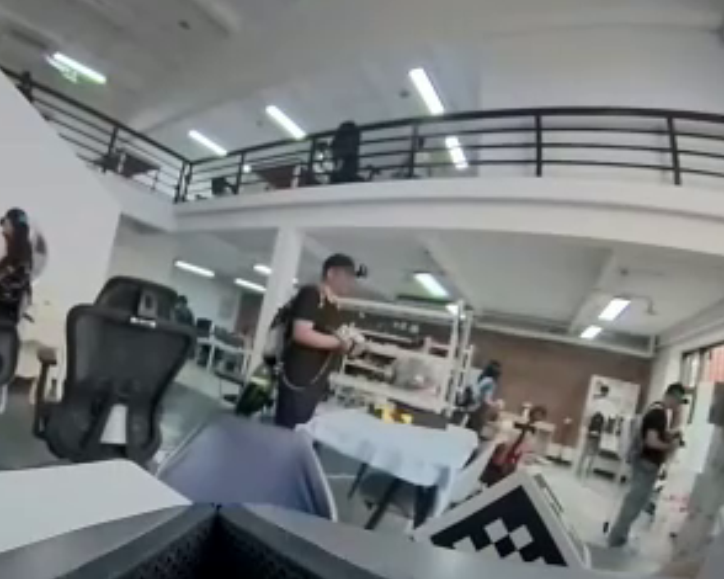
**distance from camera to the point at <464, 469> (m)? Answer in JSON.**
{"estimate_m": 1.493}

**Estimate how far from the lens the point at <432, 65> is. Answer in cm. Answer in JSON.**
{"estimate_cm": 558.7}

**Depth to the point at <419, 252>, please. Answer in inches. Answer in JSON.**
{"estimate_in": 208.6}

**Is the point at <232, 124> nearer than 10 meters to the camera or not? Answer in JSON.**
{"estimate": true}

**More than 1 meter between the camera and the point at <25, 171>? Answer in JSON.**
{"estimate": true}

